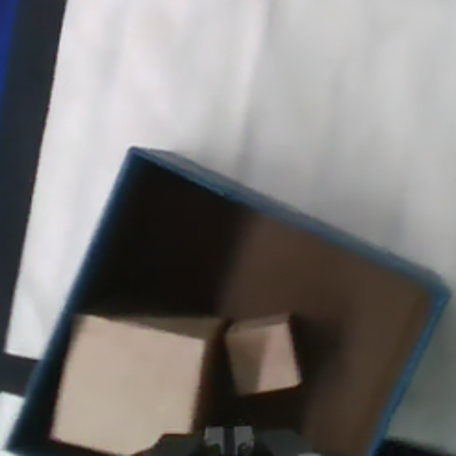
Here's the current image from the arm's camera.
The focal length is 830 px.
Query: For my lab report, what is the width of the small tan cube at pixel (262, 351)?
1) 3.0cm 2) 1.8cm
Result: 1
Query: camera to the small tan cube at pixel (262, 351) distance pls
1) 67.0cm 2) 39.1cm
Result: 2
